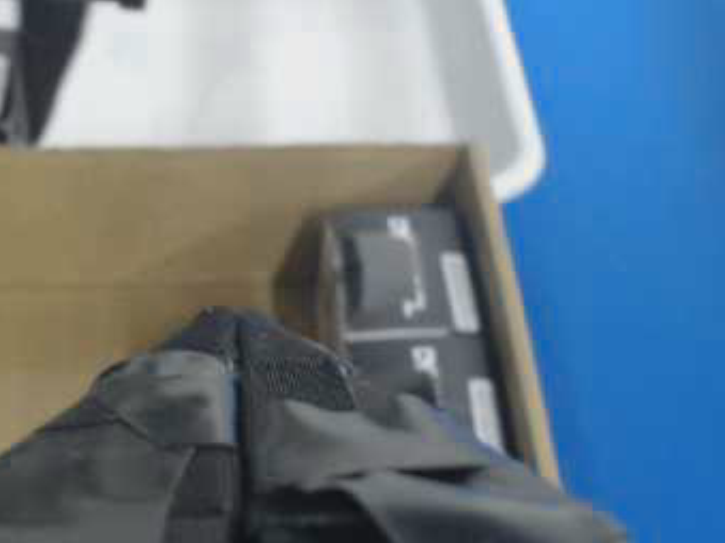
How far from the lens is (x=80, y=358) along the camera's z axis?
496 mm

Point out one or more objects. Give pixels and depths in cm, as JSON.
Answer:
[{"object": "carton", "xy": [28, 285], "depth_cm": 51.7}]

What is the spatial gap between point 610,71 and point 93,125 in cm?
24.3

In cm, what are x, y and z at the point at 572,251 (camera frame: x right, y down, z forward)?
(8.5, -0.8, 56.4)

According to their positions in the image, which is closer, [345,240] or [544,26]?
[345,240]

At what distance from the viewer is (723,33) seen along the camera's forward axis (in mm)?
679

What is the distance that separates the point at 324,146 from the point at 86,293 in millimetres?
113

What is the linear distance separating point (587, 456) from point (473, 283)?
7.7 cm

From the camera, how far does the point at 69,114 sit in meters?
0.594

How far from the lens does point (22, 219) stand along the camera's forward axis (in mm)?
490

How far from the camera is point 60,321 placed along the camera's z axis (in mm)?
507

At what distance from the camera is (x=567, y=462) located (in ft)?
1.600

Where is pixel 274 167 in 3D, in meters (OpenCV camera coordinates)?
(-0.031, -0.037, 0.485)

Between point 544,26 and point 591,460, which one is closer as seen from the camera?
point 591,460

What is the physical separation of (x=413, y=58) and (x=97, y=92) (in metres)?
0.149

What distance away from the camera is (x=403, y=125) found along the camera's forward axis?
1.995ft

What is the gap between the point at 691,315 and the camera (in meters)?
0.544

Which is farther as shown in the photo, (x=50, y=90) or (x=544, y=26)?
(x=544, y=26)
